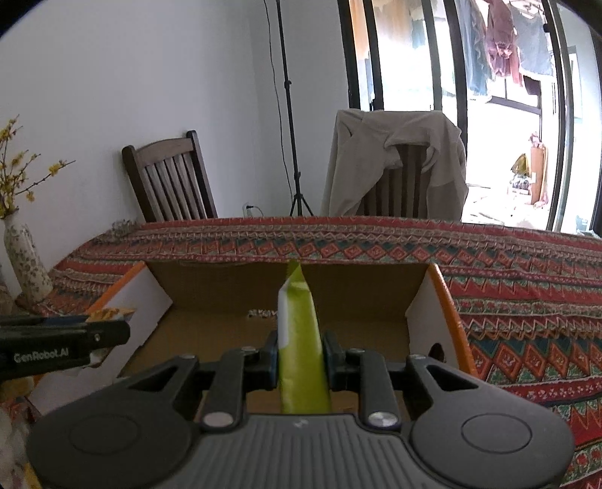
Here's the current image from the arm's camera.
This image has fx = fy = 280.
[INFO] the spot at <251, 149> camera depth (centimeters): 158.0
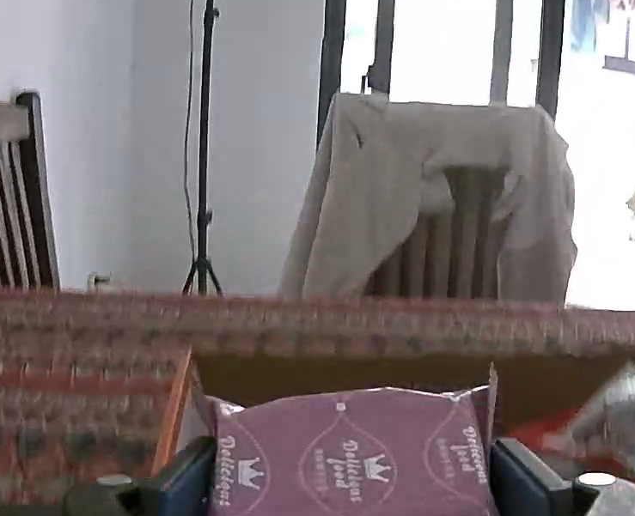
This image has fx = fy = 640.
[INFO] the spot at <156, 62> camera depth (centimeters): 184.1
